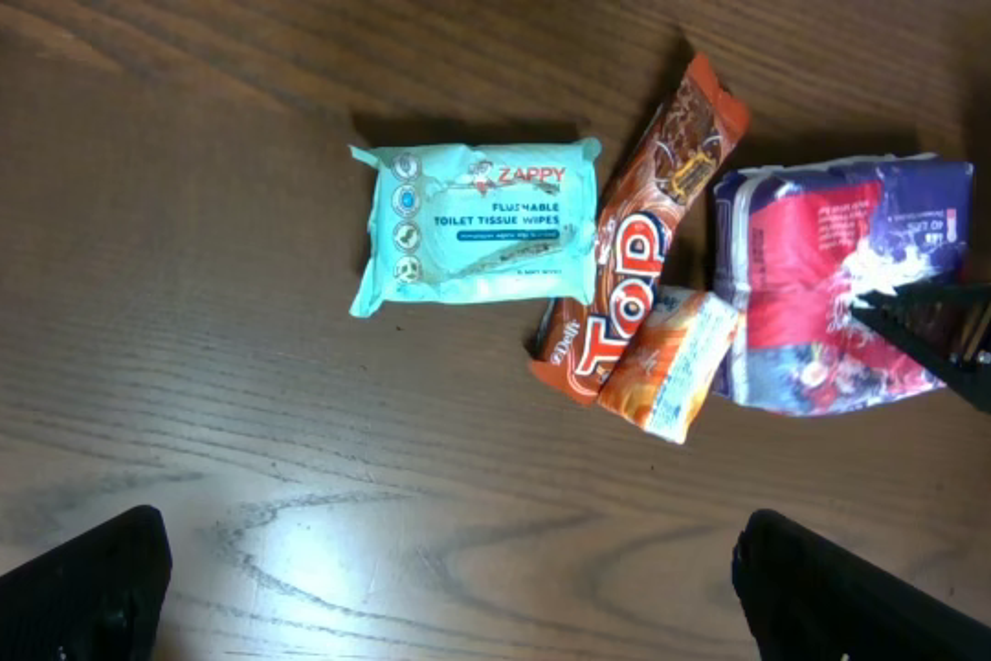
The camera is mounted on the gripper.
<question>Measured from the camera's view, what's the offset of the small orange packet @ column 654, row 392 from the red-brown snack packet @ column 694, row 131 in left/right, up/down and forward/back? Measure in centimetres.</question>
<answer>2.1 centimeters left; 12.8 centimeters down; 0.3 centimeters back</answer>
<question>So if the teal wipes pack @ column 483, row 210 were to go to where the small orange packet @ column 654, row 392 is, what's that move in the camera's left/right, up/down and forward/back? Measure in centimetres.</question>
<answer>8.4 centimeters right; 8.5 centimeters down; 1.4 centimeters forward</answer>
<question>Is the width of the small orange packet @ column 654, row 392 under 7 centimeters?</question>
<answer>Yep</answer>
